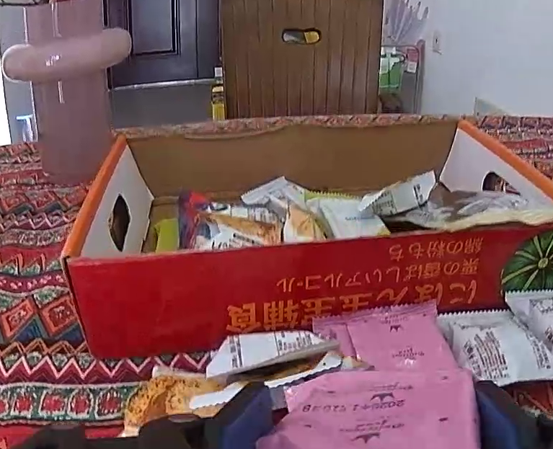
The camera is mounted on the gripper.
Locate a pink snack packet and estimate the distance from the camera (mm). (376, 447), 112 mm
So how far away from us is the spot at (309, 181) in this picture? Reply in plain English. Estimated at 516 mm.
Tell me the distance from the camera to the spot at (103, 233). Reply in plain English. Roughly 345 mm.
